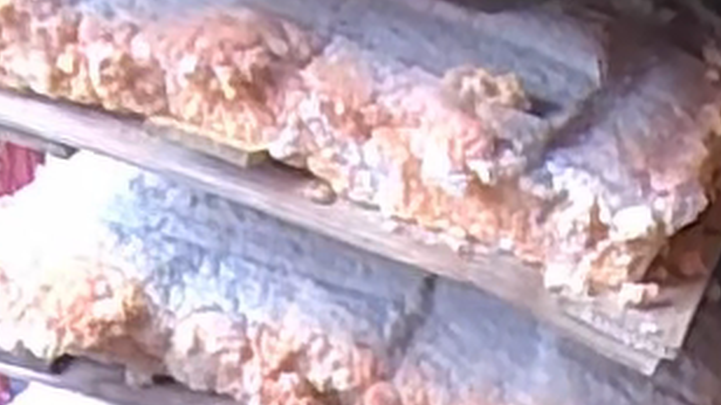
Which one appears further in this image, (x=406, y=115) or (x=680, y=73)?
(x=680, y=73)

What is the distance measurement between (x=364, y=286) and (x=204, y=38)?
0.103m

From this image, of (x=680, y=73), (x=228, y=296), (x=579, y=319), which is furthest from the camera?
(x=228, y=296)

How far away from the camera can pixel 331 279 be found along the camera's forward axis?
0.362 m

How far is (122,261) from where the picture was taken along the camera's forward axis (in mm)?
356

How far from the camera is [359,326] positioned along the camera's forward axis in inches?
13.54

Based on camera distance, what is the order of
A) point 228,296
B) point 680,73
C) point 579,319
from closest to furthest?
point 579,319 → point 680,73 → point 228,296

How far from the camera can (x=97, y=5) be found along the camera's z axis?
307 mm

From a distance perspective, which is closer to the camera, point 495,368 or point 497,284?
point 497,284

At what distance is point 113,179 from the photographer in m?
0.394

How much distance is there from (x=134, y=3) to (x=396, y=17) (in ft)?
0.202

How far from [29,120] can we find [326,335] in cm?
9.1

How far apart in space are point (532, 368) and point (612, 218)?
3.63 inches

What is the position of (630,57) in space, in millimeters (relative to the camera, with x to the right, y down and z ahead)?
(66, -35, 314)

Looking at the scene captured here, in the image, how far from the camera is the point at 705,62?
0.321 m

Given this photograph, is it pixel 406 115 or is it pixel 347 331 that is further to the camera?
pixel 347 331

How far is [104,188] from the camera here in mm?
393

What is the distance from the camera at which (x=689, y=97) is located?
1.002ft

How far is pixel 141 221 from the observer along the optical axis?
1.226 ft

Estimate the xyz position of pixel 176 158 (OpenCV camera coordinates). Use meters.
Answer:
(-0.041, -0.010, 0.297)

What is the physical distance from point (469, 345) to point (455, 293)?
1.8 cm

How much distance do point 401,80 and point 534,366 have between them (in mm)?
105

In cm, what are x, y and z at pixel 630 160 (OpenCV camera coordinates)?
(5.8, -0.9, 27.8)
